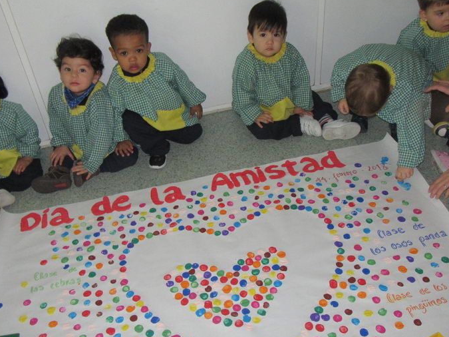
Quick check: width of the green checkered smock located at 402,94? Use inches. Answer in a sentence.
The green checkered smock located at 402,94 is roughly 15.6 in across.
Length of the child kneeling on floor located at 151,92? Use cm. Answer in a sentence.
The maximum extent of the child kneeling on floor located at 151,92 is roughly 53.3 cm.
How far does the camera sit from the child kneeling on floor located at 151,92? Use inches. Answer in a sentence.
The depth of the child kneeling on floor located at 151,92 is 73.6 in.
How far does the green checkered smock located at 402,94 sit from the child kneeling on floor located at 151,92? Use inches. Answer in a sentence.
Taking depth into account, the child kneeling on floor located at 151,92 and the green checkered smock located at 402,94 are 32.4 in apart.
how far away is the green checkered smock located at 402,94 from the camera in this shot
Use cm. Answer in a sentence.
The estimated depth of the green checkered smock located at 402,94 from the camera is 172.3 cm.
